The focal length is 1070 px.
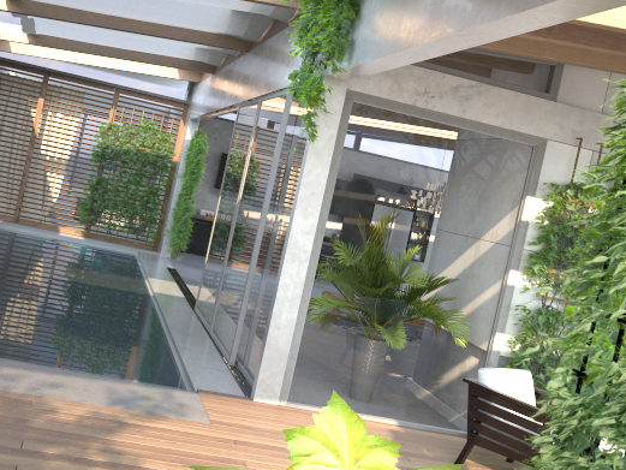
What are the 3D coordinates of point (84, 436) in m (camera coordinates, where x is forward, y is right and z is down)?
(6.55, -1.39, 1.23)

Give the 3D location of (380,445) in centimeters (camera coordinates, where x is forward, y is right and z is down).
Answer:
(132, 8, 26)

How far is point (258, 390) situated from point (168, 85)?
13887mm

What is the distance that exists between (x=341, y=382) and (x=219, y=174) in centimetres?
1489

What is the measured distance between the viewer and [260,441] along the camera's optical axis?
7385 mm

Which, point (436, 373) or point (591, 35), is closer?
point (591, 35)

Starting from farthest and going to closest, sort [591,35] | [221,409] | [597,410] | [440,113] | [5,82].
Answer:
[5,82]
[440,113]
[221,409]
[591,35]
[597,410]

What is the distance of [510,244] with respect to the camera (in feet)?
30.0

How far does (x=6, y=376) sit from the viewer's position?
25.4 feet

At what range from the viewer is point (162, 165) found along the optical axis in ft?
70.9

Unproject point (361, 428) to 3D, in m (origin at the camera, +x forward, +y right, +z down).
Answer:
(1.32, 0.06, 0.24)

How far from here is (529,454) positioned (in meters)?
7.54

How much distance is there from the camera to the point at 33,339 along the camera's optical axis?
9823 mm

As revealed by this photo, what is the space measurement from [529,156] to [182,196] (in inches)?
470

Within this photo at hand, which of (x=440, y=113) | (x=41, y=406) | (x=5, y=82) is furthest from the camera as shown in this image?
(x=5, y=82)

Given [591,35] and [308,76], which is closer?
[591,35]

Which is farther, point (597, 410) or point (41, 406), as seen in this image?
point (41, 406)

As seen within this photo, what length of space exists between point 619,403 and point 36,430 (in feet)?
13.8

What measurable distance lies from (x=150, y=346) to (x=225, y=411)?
286 centimetres

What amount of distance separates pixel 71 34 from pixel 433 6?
11.6m

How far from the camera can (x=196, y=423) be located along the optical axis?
7.52 meters

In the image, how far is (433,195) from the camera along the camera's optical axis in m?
8.96

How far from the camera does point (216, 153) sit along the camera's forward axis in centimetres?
2373
